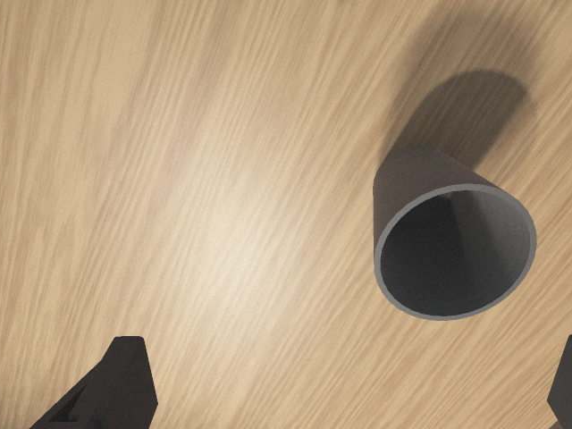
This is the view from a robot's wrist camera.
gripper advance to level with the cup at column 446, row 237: 6.1 in.
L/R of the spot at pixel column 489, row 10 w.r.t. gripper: Right.
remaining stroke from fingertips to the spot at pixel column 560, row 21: 7.1 in.
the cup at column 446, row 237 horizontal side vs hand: Right.
